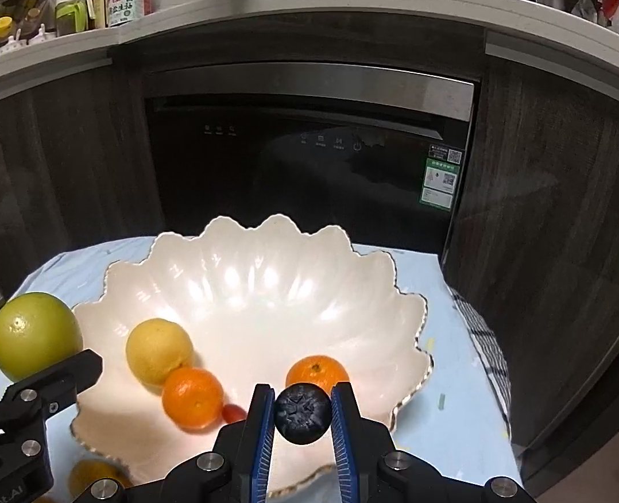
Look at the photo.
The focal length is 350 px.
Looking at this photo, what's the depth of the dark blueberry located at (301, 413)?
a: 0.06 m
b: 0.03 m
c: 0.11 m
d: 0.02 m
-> c
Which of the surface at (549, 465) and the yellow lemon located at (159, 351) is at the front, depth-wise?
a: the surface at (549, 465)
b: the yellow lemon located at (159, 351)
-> b
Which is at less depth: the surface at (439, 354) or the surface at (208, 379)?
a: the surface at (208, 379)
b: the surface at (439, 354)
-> a
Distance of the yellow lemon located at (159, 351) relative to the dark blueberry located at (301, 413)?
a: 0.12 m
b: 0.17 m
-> b
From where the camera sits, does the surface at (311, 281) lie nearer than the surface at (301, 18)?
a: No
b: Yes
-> b
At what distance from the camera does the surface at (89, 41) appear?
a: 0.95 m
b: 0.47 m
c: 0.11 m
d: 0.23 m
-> b
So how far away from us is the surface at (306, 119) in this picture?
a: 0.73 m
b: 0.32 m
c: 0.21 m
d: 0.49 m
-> d
